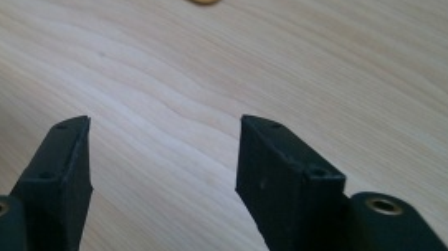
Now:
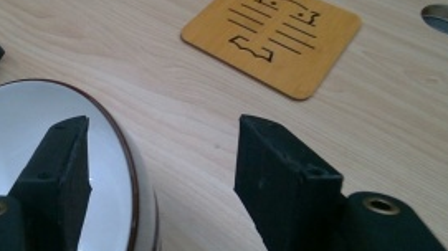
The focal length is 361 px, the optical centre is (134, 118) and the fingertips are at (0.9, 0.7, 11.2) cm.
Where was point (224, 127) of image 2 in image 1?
[113, 34]
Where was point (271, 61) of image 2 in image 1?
out of view
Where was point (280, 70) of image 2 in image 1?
out of view
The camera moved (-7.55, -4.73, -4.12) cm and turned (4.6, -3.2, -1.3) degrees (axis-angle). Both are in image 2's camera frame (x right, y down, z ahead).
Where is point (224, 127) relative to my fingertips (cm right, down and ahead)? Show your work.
Match in image 1: (113, 34)
Lens distortion: small
Corrected for the turn = (113, 34) rotated by (-4.6, 3.2, 1.3) degrees = (135, 64)
Parallax in x = 135 - 224 = -89 px
Pixels from centre = 135 - 134 = 1 px
Depth = (focal length * move right - pixels from centre * move ahead) / parallax = (361 * (-7.55) - 1 * (-4.12)) / (-89) = (-2725.55 - (-4.12)) / (-89) = -2721.43 / (-89) = 30.6 cm
Right of the camera = (x - centre x) * depth / focal length = (224 - 134) * 30.6 / 361 = 7.6 cm
Down from the camera = (y - centre y) * depth / focal length = (127 - 118) * 30.6 / 361 = 0.8 cm
From the fingertips = (right, down, depth) - fingertips = (7.6, 0.8, 30.6) - (0.9, 0.7, 11.2) = (6.7, 0.1, 19.4) cm
Between the fingers? no
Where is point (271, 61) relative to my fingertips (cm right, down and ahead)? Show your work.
Match in image 1: out of view, so can't triangulate
Depth by eye ≈ 34.3 cm
Right of the camera = (x - centre x) * depth / focal length = (271 - 134) * 34.3 / 361 = 13.0 cm
Down from the camera = (y - centre y) * depth / focal length = (61 - 118) * 34.3 / 361 = -5.4 cm
From the fingertips = (right, down, depth) - fingertips = (13.0, -5.4, 34.3) - (0.9, 0.7, 11.2) = (12.1, -6.1, 23.1) cm
Between the fingers? no
